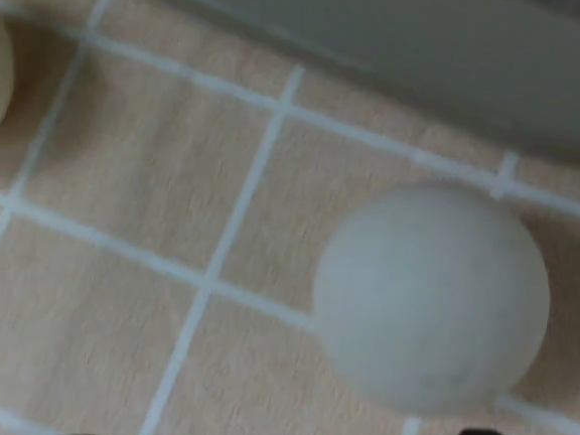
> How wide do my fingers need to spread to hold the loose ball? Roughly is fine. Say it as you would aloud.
Four centimetres.
